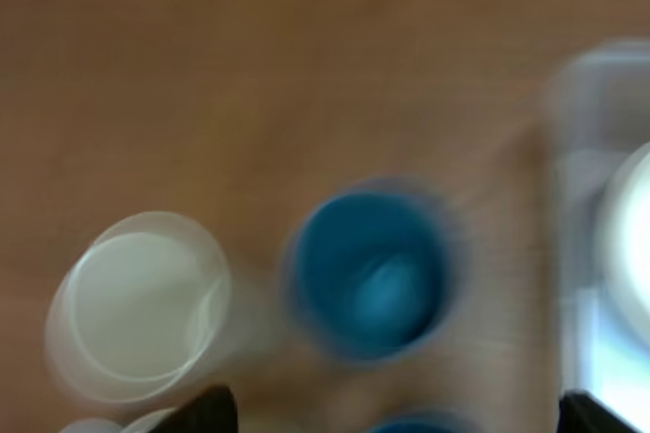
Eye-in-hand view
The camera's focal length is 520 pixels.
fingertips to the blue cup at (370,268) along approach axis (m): 0.205
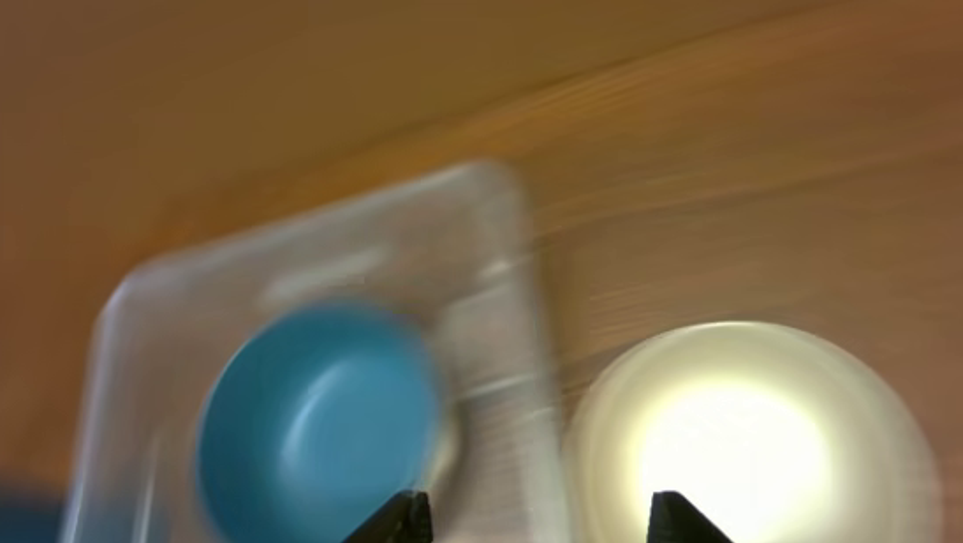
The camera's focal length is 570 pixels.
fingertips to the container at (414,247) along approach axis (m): 0.306
